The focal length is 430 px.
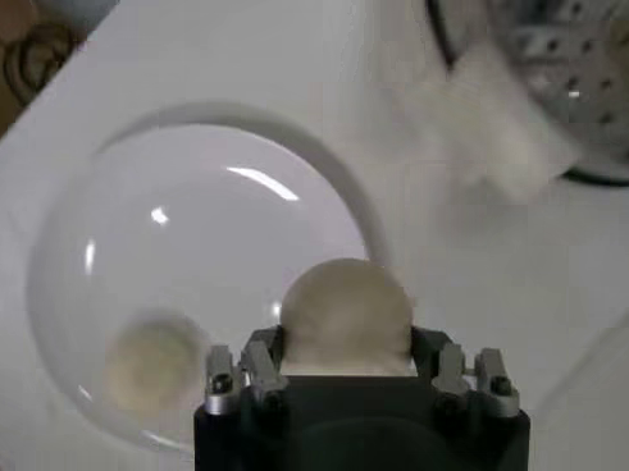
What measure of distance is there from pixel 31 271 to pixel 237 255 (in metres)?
0.189

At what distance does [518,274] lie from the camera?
17.87 inches

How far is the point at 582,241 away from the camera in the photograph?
0.455 m

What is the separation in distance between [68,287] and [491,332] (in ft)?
1.433

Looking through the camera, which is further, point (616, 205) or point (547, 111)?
point (616, 205)

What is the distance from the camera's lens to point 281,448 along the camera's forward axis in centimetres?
12.7

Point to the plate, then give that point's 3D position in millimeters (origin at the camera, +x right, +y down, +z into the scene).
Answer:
(105, 257), at (-198, 21, 409)

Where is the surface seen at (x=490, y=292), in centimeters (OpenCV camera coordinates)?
(19.1, 6.2, 45.4)

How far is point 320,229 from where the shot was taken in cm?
41.3

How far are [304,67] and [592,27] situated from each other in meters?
0.234

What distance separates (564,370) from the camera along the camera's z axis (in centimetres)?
47.7

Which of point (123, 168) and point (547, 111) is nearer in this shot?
point (547, 111)

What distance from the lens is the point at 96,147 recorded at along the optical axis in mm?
398

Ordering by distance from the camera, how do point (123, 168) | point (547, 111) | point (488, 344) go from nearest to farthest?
point (547, 111) < point (123, 168) < point (488, 344)

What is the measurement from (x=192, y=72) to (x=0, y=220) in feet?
0.735

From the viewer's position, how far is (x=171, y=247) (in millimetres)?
413

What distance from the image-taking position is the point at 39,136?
1.287 ft

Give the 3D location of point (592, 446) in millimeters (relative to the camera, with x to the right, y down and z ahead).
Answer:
(317, 240, 468)
